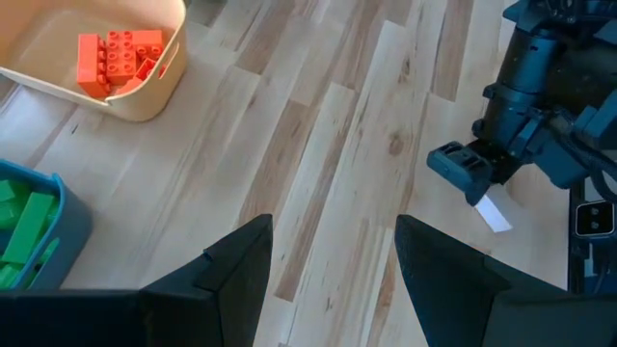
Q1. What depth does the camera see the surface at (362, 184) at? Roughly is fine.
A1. The surface at (362, 184) sits 38 centimetres from the camera.

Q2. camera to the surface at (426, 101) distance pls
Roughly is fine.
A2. Seen from the camera, the surface at (426, 101) lies at a depth of 44 centimetres.

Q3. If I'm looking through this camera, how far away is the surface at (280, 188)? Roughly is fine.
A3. In this image, the depth of the surface at (280, 188) is roughly 37 centimetres.

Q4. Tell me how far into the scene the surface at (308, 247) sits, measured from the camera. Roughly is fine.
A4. The depth of the surface at (308, 247) is 35 centimetres.

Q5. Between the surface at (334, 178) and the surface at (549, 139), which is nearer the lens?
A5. In this photo, of the surface at (549, 139) and the surface at (334, 178), the one closer to the camera is the surface at (549, 139).

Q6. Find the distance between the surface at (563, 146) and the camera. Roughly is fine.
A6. As far as I can tell, the surface at (563, 146) is 28 centimetres from the camera.

